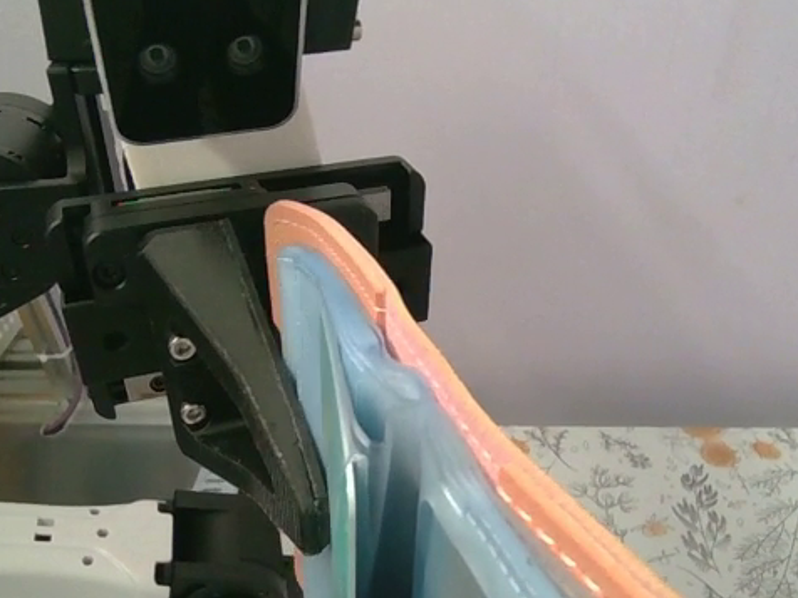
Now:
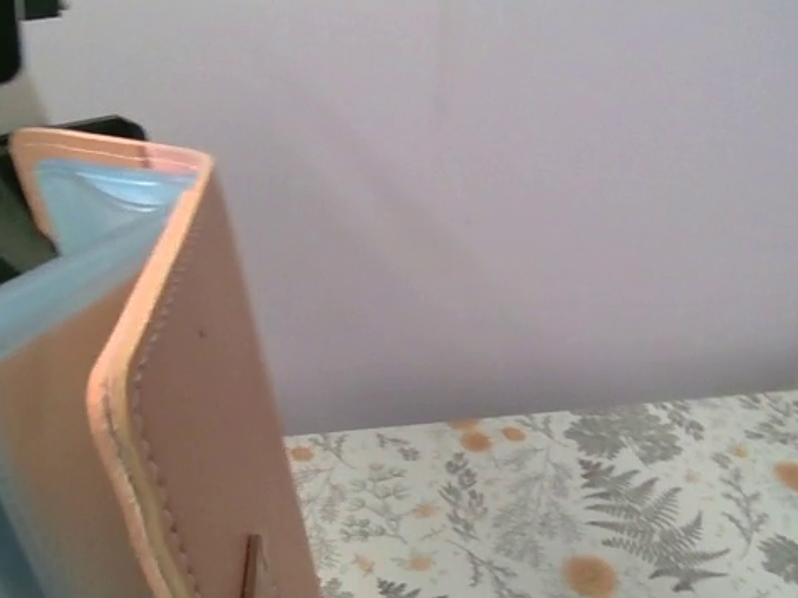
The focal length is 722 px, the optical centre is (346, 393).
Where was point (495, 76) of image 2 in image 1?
out of view
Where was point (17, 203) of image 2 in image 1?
moved
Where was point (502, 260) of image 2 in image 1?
[778, 248]
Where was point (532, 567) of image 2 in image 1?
out of view
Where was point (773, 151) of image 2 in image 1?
out of view
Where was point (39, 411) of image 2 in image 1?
moved
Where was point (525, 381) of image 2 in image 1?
[784, 388]
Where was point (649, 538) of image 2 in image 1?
out of view
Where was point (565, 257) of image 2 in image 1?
out of view
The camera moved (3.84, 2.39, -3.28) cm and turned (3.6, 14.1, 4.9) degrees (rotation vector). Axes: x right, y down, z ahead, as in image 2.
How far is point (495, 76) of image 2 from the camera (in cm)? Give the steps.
Match in image 1: out of view, so can't triangulate
Estimated depth ≈ 56.4 cm
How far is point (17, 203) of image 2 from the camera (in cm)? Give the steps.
Match in image 1: it moved, so can't triangulate
Estimated depth ≈ 19.0 cm
